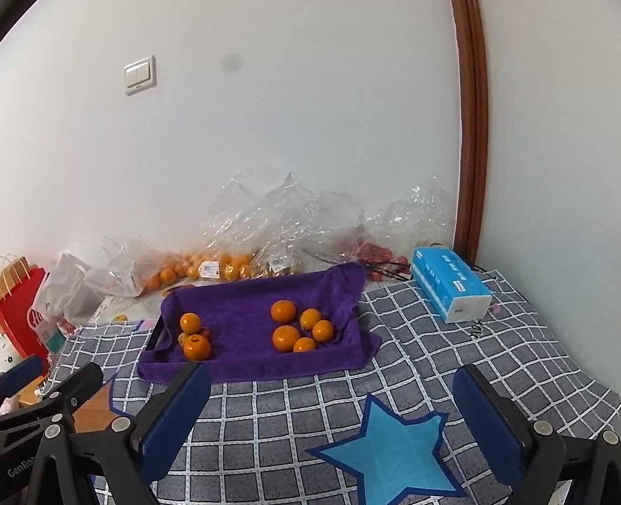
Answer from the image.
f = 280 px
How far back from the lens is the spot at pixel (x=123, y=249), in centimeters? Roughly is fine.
about 49 centimeters
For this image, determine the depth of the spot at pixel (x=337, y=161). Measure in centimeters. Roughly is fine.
about 64 centimeters
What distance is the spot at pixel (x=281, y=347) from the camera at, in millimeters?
about 393 millimeters
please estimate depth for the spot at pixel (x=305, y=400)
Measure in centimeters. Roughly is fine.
about 32 centimeters
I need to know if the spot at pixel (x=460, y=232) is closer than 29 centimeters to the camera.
no
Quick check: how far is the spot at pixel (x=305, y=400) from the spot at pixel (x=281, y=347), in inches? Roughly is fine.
about 4 inches
